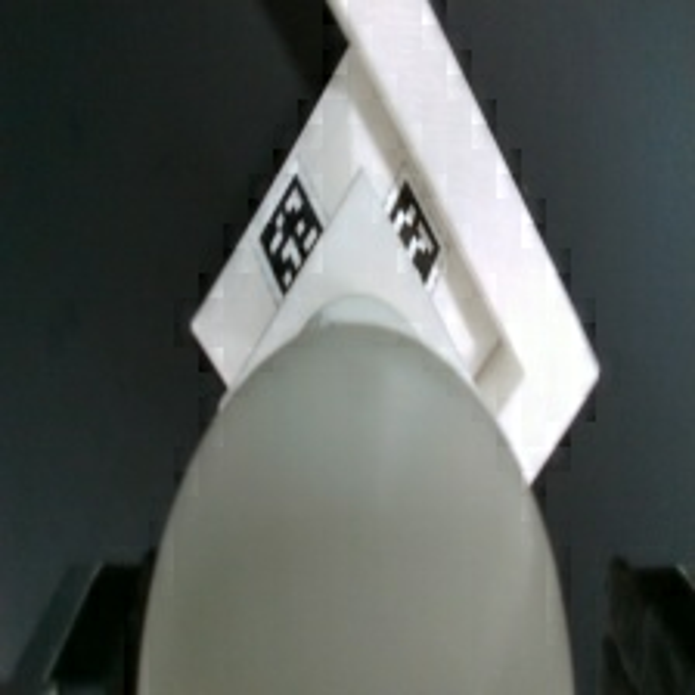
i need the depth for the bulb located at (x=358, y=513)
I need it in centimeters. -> 7.2 centimeters
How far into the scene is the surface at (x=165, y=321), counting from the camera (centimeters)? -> 19.8 centimeters
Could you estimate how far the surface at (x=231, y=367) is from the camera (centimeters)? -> 18.8 centimeters
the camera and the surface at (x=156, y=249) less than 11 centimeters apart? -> no
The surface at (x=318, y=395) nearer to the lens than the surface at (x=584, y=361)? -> yes
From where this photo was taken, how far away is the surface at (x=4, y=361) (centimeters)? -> 19.7 centimeters
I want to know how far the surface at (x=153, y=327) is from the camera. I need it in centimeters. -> 19.8 centimeters
